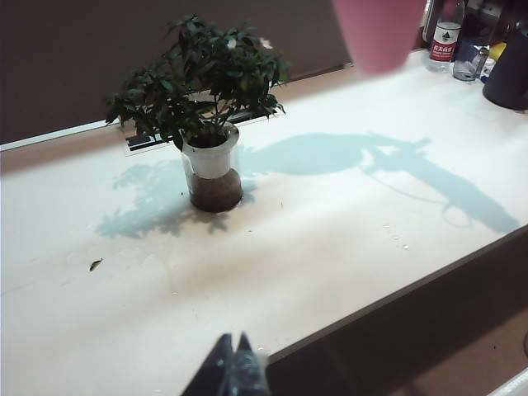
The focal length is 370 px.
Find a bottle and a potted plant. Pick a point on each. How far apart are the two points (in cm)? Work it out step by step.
Bottle: pixel (451, 16), depth ≈ 105.0 cm
Potted plant: pixel (215, 74), depth ≈ 50.4 cm
Gap in the image plane ≈ 67.2 cm
Depth gap = 105.0 - 50.4 = 54.6 cm
Total distance = sqrt(gap in the image plane^2 + depth gap^2) = sqrt(67.2^2 + 54.6^2) = 86.6 cm
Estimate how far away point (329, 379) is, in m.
1.120
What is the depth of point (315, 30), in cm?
103.0
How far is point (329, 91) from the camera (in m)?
1.061
